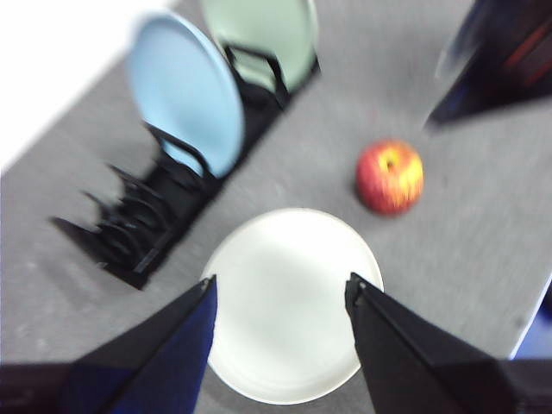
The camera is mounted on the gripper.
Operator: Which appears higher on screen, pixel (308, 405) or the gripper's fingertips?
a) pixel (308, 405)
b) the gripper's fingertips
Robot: b)
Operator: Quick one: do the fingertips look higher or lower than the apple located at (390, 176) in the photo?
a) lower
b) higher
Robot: a)
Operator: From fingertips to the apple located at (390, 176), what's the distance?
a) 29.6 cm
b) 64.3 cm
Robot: a)
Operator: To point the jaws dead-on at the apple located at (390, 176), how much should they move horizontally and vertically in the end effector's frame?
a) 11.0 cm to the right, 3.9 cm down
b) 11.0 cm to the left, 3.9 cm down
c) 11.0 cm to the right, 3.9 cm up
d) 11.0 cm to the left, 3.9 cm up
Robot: a)
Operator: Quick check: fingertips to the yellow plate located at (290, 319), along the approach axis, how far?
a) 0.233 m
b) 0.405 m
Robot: a)
